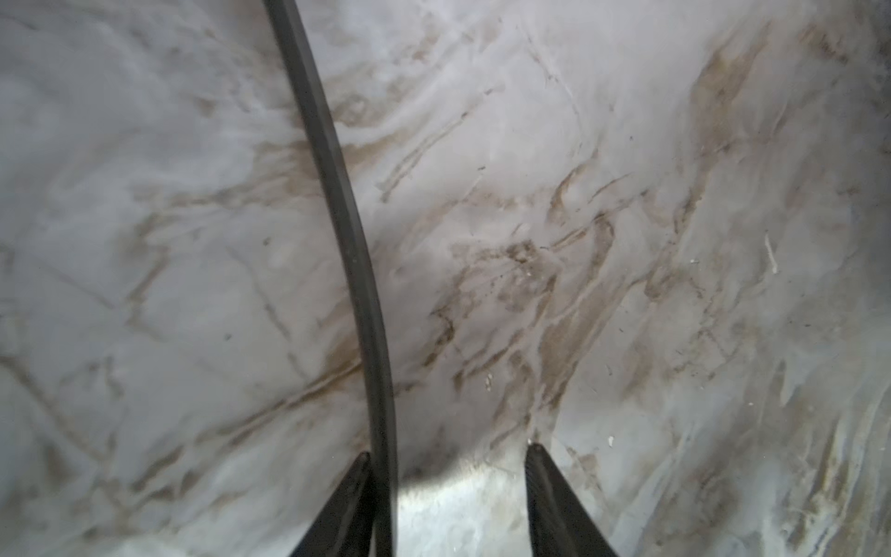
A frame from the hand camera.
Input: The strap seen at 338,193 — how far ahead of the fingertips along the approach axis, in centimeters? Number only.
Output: 3.2
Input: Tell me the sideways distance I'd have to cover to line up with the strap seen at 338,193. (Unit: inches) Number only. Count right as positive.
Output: -1.2
